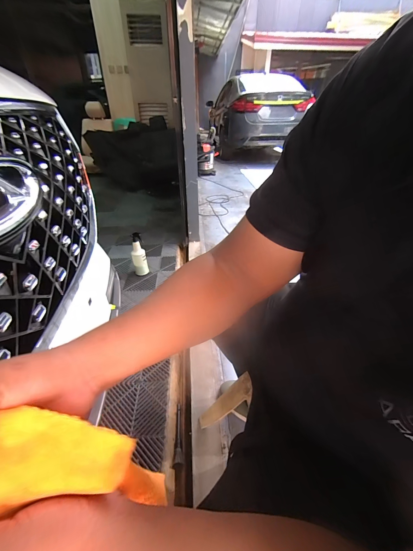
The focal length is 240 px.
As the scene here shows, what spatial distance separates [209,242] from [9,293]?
1.789 metres

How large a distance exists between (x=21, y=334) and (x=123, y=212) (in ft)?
8.096

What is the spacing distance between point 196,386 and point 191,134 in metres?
1.675

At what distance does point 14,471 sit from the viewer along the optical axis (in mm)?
190

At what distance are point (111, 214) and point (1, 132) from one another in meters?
2.366

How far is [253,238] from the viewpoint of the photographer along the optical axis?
0.334m

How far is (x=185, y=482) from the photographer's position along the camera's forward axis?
0.755 metres

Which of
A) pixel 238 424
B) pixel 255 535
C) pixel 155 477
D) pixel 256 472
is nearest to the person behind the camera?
pixel 255 535

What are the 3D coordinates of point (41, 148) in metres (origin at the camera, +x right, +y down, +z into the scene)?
(-0.299, -0.231, 0.438)

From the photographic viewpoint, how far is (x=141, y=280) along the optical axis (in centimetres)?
156.8

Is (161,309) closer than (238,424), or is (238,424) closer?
(161,309)

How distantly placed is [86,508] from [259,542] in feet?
0.496

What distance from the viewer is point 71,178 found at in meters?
0.531

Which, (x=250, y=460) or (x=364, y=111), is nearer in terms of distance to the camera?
(x=364, y=111)

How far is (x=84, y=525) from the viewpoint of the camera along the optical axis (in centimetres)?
19.2

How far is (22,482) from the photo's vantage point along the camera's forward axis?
0.192 meters

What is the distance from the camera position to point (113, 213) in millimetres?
2574

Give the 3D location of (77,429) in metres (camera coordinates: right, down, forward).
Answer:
(-0.116, 0.140, 0.218)

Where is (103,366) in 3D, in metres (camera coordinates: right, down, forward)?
(-0.112, 0.100, 0.262)

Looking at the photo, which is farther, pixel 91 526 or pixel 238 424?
pixel 238 424

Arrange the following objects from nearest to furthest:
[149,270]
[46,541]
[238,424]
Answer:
[46,541], [238,424], [149,270]

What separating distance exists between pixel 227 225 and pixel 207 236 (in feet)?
1.029

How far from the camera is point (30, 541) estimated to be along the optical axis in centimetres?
17.2
